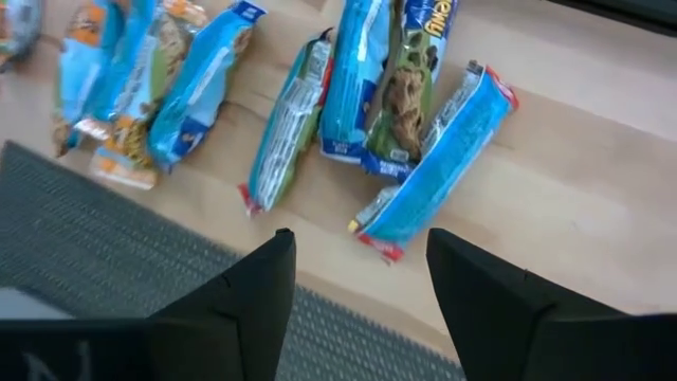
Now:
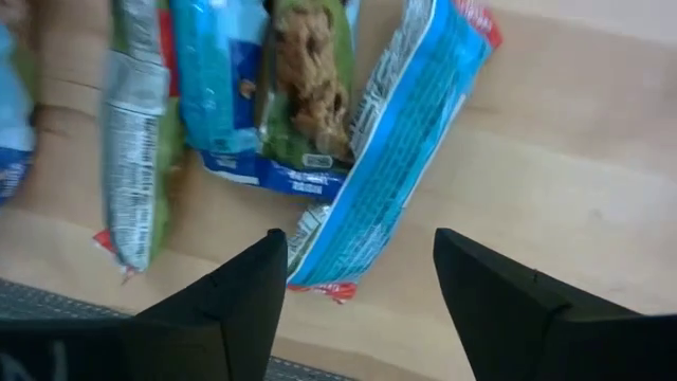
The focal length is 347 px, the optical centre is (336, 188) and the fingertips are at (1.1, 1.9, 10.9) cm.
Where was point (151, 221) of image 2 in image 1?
[282, 179]
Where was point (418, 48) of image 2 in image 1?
[469, 99]
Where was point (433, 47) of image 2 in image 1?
[478, 100]
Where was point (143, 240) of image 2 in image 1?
[273, 190]
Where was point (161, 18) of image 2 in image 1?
[328, 62]
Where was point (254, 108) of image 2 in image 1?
[366, 118]
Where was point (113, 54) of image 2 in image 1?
[292, 77]
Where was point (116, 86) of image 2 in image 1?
[290, 94]
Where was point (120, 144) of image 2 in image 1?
[281, 127]
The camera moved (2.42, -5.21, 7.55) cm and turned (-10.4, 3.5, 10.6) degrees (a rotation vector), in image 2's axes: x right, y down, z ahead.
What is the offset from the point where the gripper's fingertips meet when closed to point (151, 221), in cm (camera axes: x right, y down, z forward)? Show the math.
Same point in image 1: (282, 179)
Lens distortion: small
With the camera's turn undone = (282, 179) rotated by (10.4, -3.5, -10.6) degrees = (252, 127)
Disparity in x = 252 − 151 = 101 px
Pixels from centre = 252 − 336 = -84 px
Depth = (focal length × move right − pixels from centre × move ahead) ÷ disparity = (347 × 2.42 − (-84) × 7.55) ÷ 101 = (839.74 − (-634.2)) ÷ 101 = 1473.94 ÷ 101 = 14.6 cm
Right of the camera = (x − centre x) × depth ÷ focal length = (151 − 336) × 14.6 ÷ 347 = -7.8 cm
Down from the camera = (y − centre y) × depth ÷ focal length = (221 − 188) × 14.6 ÷ 347 = 1.4 cm
From the fingertips = (right, down, depth) − fingertips = (-7.8, 1.4, 14.6) − (1.1, 1.9, 10.9) = (-8.9, -0.5, 3.7) cm
Between the fingers? no
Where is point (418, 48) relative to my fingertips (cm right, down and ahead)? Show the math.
Same point in image 1: (469, 99)
Lens distortion: small
With the camera's turn undone = (469, 99) rotated by (10.4, -3.5, -10.6) degrees = (428, 8)
Disparity in y = 8 − 48 = -40 px
Pixels from centre = 8 − 188 = -180 px
Depth = (focal length × move down − pixels from centre × move ahead) ÷ disparity = (347 × (-5.21) − (-180) × 7.55) ÷ (-40) = (-1807.87 − (-1359)) ÷ (-40) = -448.87 ÷ (-40) = 11.2 cm
Right of the camera = (x − centre x) × depth ÷ focal length = (418 − 336) × 11.2 ÷ 347 = 2.6 cm
Down from the camera = (y − centre y) × depth ÷ focal length = (48 − 188) × 11.2 ÷ 347 = -4.5 cm
From the fingertips = (right, down, depth) − fingertips = (2.6, -4.5, 11.2) − (1.1, 1.9, 10.9) = (1.5, -6.4, 0.3) cm
Between the fingers? no
